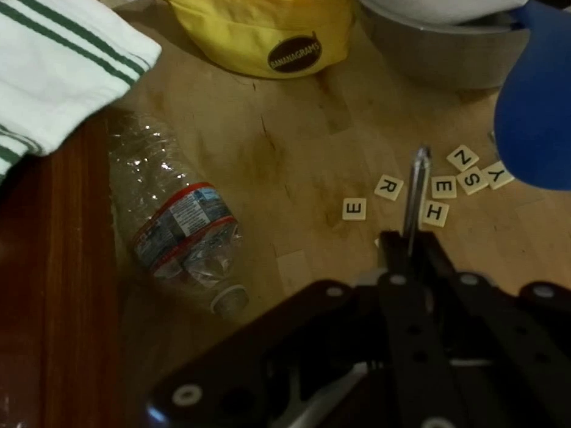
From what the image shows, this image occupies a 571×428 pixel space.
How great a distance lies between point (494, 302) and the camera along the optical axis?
0.111 meters

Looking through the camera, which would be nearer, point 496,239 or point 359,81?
point 496,239

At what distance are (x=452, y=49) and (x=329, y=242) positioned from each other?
166 millimetres

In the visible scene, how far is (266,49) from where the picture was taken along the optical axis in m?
0.408

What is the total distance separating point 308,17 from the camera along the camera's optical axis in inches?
14.98

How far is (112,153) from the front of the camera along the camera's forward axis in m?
0.386

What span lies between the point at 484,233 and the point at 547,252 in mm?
44

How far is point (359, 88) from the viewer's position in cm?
40.3

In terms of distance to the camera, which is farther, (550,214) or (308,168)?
(308,168)

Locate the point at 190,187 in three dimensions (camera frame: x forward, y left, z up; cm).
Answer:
(34.8, 7.1, 2.0)

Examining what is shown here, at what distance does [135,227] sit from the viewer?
36.6 cm

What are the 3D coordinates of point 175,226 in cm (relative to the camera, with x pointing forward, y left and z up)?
(34.0, 8.1, -0.9)

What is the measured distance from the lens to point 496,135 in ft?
0.702

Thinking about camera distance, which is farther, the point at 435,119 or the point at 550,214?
the point at 435,119

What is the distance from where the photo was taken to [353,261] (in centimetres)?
34.3

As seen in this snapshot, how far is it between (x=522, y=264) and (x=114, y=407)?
0.271 meters

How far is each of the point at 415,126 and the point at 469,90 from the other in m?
0.057

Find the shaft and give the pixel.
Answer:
(417, 186)
